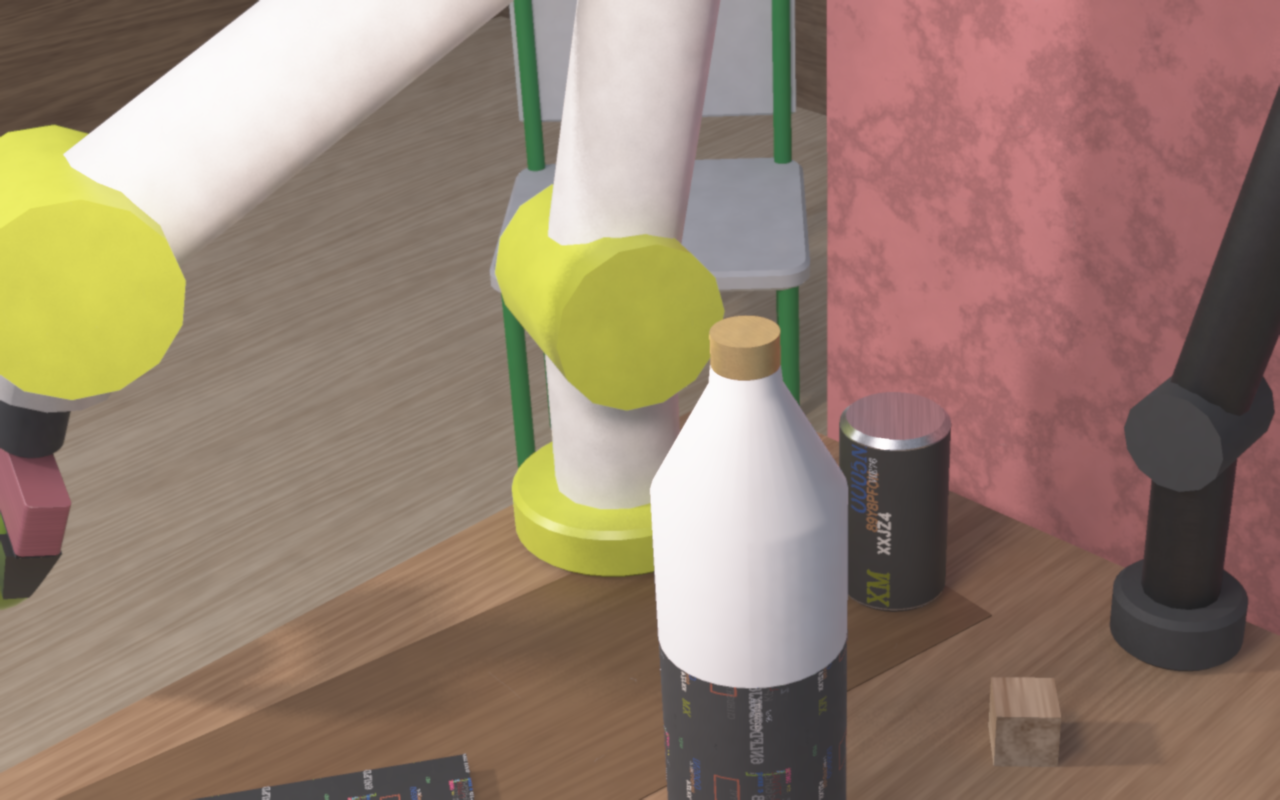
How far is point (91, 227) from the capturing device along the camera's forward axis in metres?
0.90

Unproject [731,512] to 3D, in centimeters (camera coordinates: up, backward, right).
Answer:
(-4.8, -77.7, 3.9)

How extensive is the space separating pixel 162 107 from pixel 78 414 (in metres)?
2.35

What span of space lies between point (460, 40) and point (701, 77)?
0.15 meters

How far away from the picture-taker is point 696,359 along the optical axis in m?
1.12

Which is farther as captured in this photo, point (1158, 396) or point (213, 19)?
point (213, 19)

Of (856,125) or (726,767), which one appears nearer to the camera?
(726,767)

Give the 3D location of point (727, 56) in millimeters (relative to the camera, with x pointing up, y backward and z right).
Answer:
(512, -2718, 130)

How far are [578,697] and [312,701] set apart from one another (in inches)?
6.17

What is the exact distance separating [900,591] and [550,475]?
251 mm

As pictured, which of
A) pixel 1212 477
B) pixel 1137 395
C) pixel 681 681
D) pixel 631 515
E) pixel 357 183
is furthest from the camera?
pixel 357 183

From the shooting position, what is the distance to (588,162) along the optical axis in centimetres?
107.1

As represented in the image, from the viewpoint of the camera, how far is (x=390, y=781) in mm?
986

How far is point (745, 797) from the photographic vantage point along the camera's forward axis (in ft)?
2.77

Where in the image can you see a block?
[1024, 722]

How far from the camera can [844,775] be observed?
878mm

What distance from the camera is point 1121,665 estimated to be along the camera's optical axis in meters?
1.06

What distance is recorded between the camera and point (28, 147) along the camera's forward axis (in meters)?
0.96
